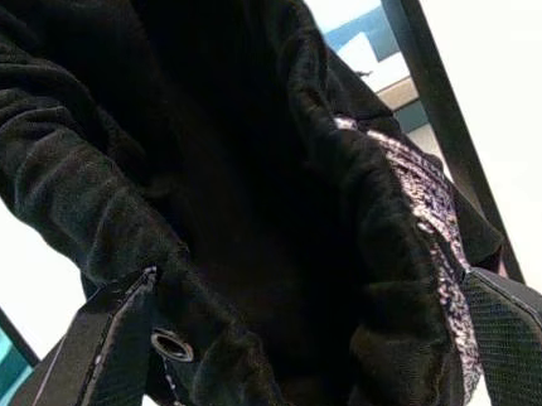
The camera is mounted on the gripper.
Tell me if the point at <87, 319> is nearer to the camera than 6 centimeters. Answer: no
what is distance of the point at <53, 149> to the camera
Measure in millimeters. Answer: 117 millimeters
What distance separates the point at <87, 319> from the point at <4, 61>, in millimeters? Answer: 79 millimeters
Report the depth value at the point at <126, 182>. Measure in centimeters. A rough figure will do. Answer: 12 centimeters
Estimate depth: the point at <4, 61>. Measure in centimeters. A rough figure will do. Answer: 13 centimeters
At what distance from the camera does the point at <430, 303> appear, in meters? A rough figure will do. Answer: 0.11 meters
